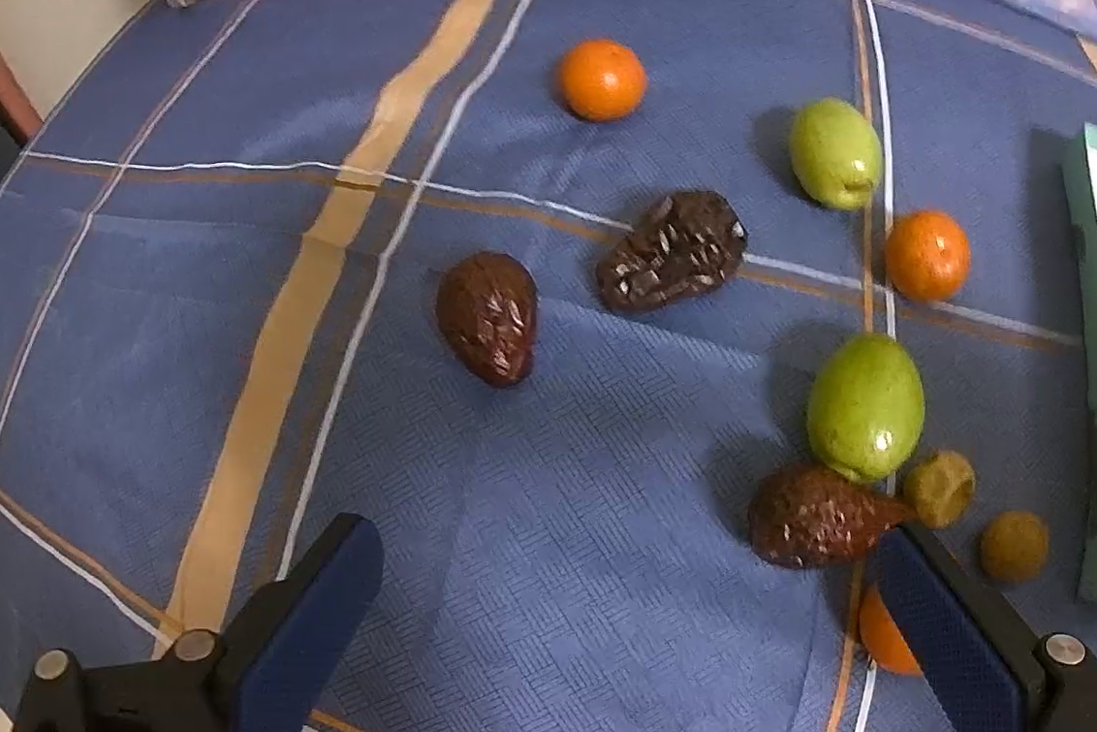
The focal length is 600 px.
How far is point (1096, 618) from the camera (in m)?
0.16
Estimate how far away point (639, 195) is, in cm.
23.6
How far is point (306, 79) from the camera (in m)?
0.28
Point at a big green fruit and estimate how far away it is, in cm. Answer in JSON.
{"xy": [864, 403], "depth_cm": 16.6}
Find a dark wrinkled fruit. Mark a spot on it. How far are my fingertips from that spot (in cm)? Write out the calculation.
Where the fingertips would meet: at (621, 498), depth ≈ 13.1 cm
Dark wrinkled fruit: at (687, 245), depth ≈ 19.9 cm
Ahead = object depth − fingertip depth = 19.9 − 13.1 = 6.8 cm
Right of the fingertips ≈ 2.2 cm
Down from the fingertips ≈ -6.8 cm
Total distance = √(ahead² + right² + down²) = √(6.8² + 2.2² + (-6.8)²) = 9.9 cm
